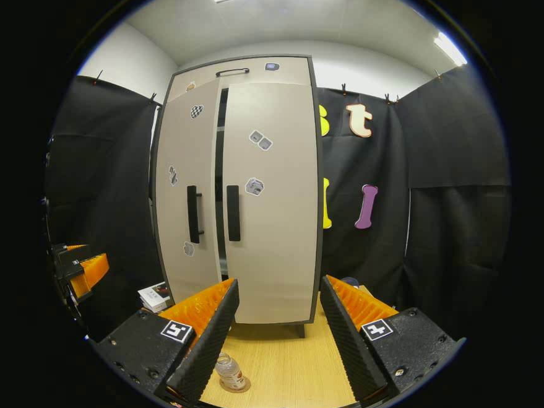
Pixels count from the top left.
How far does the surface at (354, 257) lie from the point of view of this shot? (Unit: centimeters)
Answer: 96.7 centimeters from the camera.
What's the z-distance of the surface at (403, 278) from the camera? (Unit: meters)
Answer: The depth is 0.894 meters.
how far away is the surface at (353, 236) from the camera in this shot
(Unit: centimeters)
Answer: Approximately 96.2 centimeters.
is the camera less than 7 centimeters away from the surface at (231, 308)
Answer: No
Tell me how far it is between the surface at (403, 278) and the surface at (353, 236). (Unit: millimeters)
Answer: Roughly 542 millimeters.
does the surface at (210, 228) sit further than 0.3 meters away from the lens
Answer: Yes
